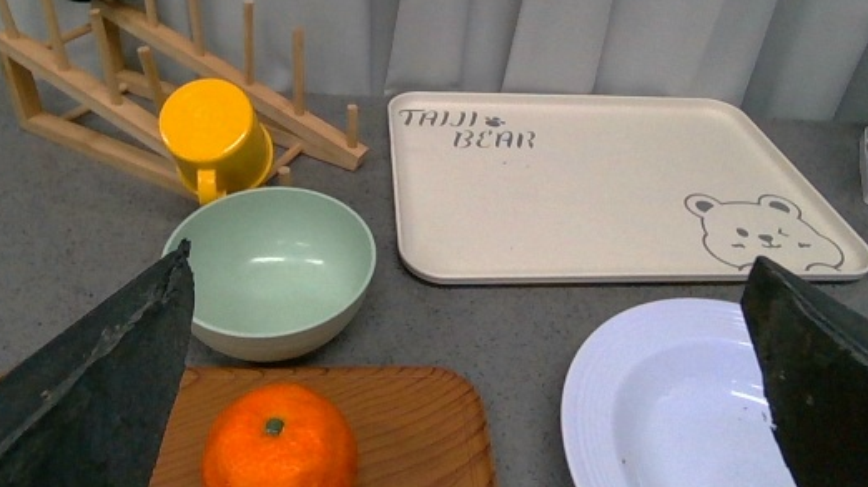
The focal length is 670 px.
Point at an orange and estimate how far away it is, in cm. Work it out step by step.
Position in the image: (280, 459)
Edges: (203, 462), (356, 462)
Apparent span = 356 - 203 = 153 px
Actual span ≈ 7.0 cm
Distance = focal length * actual span / apparent span = 670 * 7.0 / 153 = 30.7 cm
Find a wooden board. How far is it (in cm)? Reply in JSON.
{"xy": [416, 418], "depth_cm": 38.8}
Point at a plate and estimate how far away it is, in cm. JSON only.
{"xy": [675, 459], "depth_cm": 38.2}
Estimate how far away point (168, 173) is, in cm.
56.9
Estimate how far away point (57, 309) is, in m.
0.46
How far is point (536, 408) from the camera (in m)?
0.41
